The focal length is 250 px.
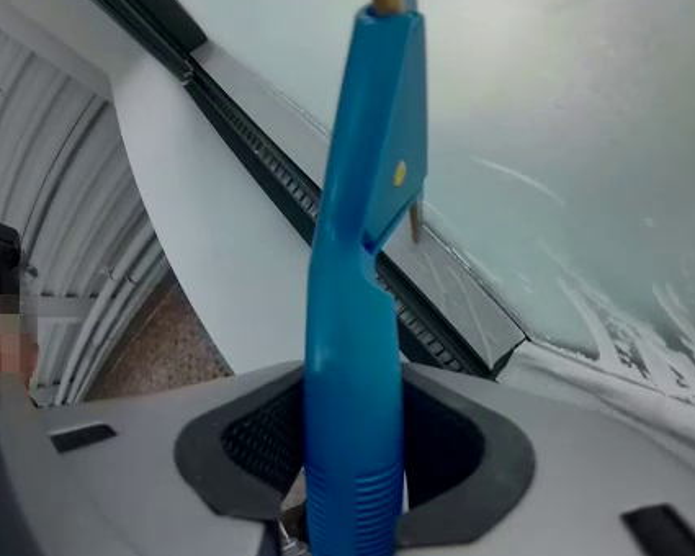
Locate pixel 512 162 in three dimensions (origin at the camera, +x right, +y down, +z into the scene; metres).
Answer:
(0.186, -0.126, 0.224)

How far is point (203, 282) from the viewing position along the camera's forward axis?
418 millimetres

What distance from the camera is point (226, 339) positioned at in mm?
402

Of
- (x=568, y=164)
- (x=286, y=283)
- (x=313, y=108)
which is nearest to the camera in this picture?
(x=568, y=164)

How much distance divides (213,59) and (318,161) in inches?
14.25

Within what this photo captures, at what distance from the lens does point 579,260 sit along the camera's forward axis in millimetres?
210

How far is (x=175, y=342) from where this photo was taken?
1.840 m

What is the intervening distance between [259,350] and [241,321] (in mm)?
57

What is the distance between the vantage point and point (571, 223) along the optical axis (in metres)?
0.209

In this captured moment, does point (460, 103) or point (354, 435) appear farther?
point (460, 103)

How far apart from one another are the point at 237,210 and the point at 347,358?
1.307ft

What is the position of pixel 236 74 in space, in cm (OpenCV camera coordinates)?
(-20.3, -35.1, 33.1)

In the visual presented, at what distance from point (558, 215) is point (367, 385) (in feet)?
0.919

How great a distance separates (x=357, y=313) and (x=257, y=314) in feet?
1.104

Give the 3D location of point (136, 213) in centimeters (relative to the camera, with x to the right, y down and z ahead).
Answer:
(-158.2, -43.6, 150.0)

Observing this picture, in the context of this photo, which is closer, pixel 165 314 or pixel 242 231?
pixel 242 231

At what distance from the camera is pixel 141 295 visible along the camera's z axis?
1.734 metres

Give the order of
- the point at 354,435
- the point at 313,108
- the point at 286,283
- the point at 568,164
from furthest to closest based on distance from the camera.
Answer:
the point at 286,283, the point at 313,108, the point at 568,164, the point at 354,435

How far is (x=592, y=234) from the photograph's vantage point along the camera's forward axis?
20.1 centimetres

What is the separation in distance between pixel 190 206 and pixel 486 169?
20.14 inches

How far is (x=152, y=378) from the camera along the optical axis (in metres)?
1.908

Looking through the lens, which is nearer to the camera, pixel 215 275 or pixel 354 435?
pixel 354 435

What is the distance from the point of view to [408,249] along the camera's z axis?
0.872ft
